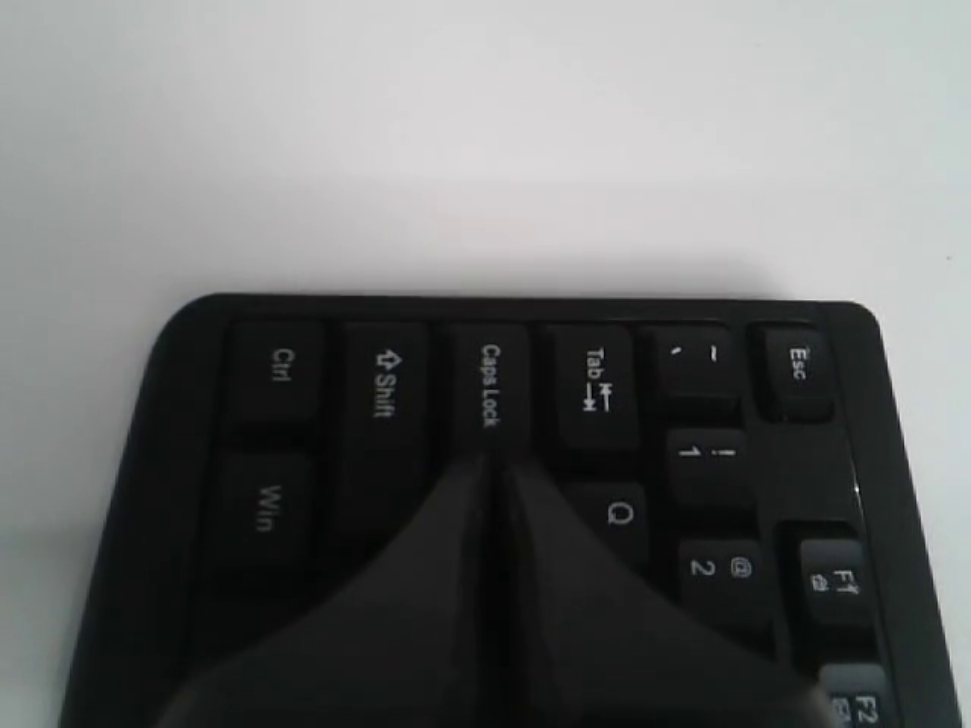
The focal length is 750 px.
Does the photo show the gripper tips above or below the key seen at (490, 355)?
below
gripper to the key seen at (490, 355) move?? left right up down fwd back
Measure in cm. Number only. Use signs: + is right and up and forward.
(+0.0, +2.2, +2.5)
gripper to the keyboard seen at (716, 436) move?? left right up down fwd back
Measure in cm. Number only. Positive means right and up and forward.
(+4.0, +1.0, +1.6)
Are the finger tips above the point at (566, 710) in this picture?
yes
